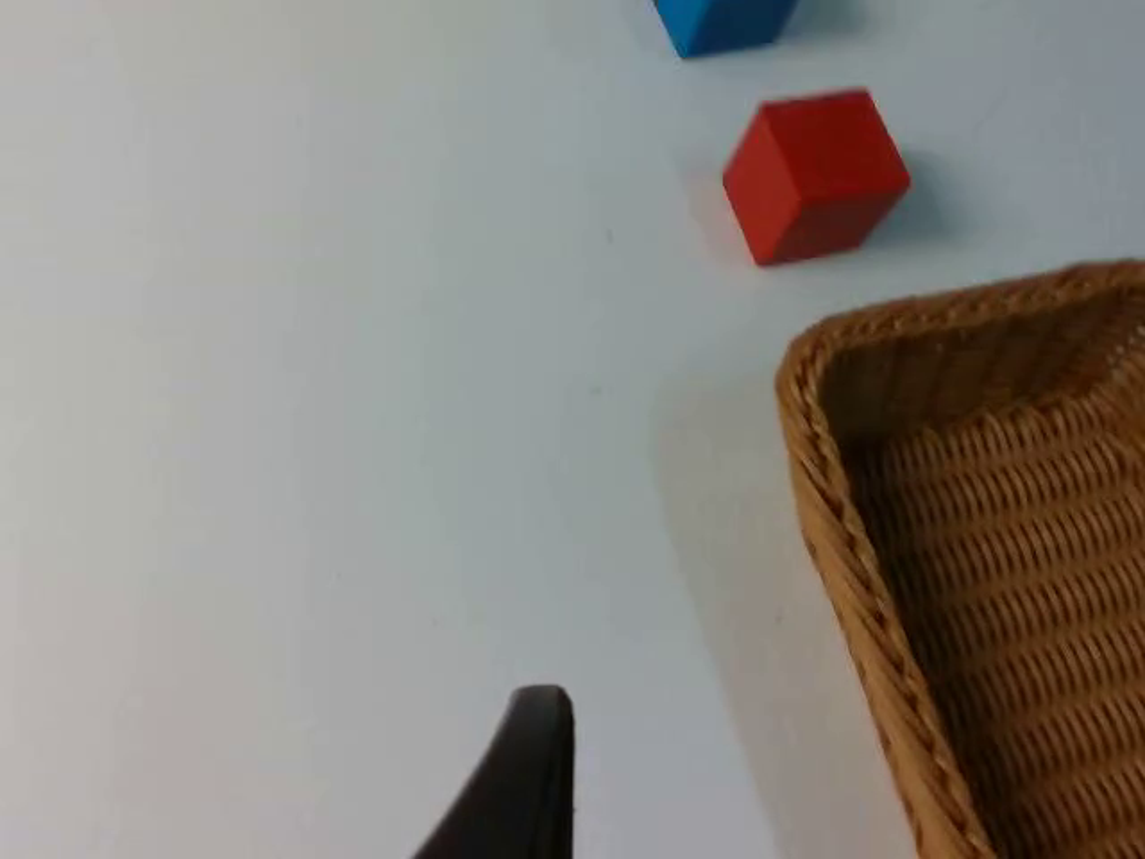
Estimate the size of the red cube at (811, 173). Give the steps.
Physical size ≈ 7.1 cm
Edge pixels: (730, 201), (895, 146)
Size in the image = √((895 − 730)² + (201 − 146)²) = 174 px
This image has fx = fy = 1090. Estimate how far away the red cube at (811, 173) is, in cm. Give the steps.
Depth = focal length × physical size / size in the image = 1090 × 7.1 / 174 = 44.5 cm
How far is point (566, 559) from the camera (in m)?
0.405
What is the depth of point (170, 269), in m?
0.430
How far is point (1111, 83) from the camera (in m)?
0.563
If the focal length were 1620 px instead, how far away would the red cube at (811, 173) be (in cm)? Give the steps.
Depth = focal length × physical size / size in the image = 1620 × 7.1 / 174 = 66.1 cm
